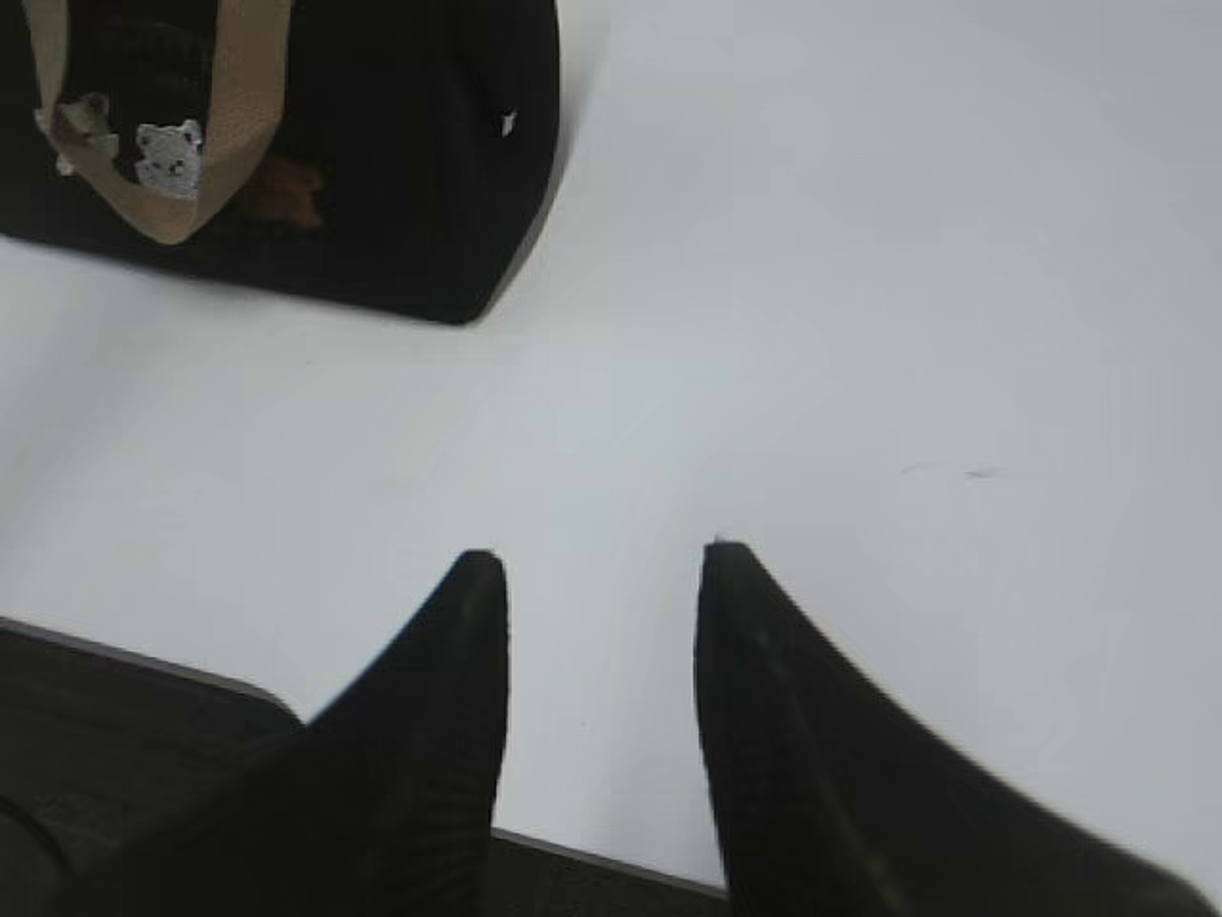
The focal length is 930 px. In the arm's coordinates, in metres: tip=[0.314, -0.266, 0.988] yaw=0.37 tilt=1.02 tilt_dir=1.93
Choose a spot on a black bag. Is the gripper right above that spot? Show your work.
Black bag: at (392, 199)
Where the gripper would land: (589, 889)
Gap right in the image ~ -0.083 m
Gap up in the image ~ 0.259 m
Image right, in the arm's axes = (cos(yaw), sin(yaw)) = (cos(0.37), sin(0.37)) = (0.932, 0.362)
Image up, in the arm's axes = (-sin(yaw), cos(yaw)) = (-0.362, 0.932)
Move = gap right * image right + gap up * image up = -0.083 * (0.932, 0.362) + 0.259 * (-0.362, 0.932) = (-0.171, 0.211) m
Goal = tip + move = (0.314, -0.266) + (-0.171, 0.211) = (0.143, -0.055) m
Length of the move = sqrt((-0.171)**2 + 0.211**2) = 0.272 m
Lined up (within 0.02 m)? 0.272 >= 0.02, so no
